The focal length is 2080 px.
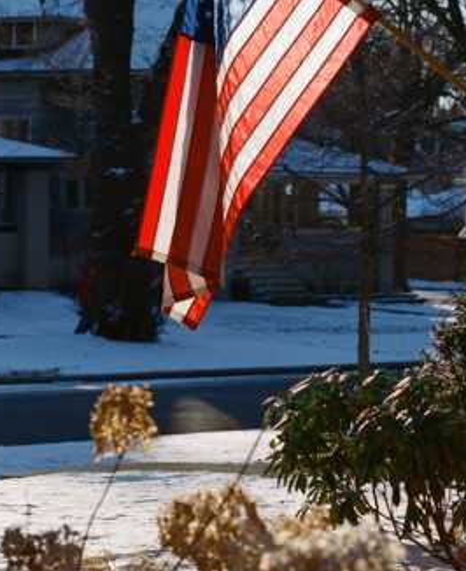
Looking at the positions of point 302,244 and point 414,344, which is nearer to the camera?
point 414,344

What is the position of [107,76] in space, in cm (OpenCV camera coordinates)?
(-212, -354, 3502)

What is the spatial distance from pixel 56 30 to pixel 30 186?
10.9 m

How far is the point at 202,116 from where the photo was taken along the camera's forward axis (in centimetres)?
880

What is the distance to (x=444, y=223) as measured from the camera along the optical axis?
149 feet

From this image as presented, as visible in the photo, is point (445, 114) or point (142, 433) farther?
point (445, 114)

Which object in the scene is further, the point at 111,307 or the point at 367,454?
the point at 111,307

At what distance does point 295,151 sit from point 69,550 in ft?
154

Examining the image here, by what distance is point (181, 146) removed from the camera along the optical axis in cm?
876

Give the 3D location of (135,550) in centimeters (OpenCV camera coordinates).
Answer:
(-53, 144, 1142)

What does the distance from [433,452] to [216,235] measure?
1.56 metres

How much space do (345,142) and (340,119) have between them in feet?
2.46

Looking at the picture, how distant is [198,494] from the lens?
12.7 feet

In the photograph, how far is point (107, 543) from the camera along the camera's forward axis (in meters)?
11.8

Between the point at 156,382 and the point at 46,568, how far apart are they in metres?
26.6

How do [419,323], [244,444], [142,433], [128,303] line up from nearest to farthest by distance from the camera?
[142,433] < [244,444] < [128,303] < [419,323]

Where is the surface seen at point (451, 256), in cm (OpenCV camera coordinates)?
(626, -83, 5964)

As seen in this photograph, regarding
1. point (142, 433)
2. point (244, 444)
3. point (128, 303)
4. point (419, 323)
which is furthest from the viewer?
point (419, 323)

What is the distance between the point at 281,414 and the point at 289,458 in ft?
1.44

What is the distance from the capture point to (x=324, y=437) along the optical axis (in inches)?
387

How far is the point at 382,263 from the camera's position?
55843mm

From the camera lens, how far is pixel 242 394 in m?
28.0

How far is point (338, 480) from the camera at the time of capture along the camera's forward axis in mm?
9796
